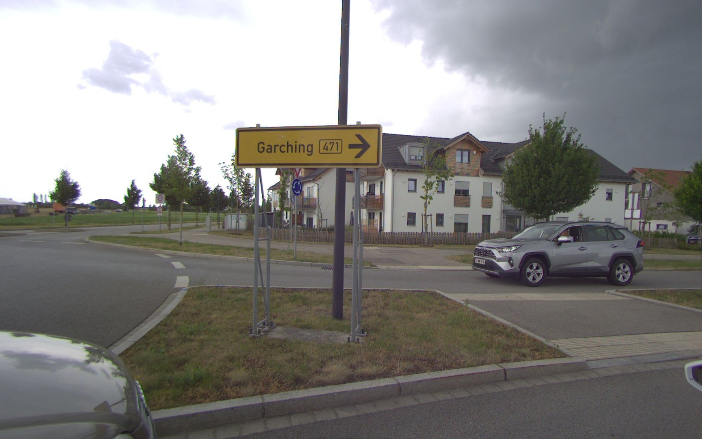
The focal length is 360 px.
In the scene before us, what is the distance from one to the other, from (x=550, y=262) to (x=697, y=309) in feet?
9.98

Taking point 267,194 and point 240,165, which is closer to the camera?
point 240,165

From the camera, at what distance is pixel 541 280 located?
9.07 m

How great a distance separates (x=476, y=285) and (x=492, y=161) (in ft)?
93.8

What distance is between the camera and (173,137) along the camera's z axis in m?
17.9

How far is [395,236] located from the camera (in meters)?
27.6

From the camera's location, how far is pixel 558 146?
58.1 feet

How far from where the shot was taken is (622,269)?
9685mm

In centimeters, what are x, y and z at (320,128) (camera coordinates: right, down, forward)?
(-38, -101, 404)

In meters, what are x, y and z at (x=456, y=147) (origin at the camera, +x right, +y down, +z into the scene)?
(9.43, -6.55, 32.96)

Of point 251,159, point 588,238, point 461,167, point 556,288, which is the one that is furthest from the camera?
point 461,167

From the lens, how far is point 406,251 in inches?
706

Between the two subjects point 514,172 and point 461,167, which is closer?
point 514,172

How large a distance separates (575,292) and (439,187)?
2562 centimetres

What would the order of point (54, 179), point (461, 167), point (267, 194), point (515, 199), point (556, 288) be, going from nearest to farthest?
point (556, 288)
point (515, 199)
point (461, 167)
point (54, 179)
point (267, 194)

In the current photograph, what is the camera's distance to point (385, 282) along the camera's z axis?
8300mm

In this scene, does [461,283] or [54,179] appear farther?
[54,179]

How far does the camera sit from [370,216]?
38.2m

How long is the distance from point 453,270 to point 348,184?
110ft

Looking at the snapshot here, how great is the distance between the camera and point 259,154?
165 inches

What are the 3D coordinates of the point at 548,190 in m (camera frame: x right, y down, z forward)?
(9.92, -1.53, 18.33)

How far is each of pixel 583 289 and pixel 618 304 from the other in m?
1.46

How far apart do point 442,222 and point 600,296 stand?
25.6 meters
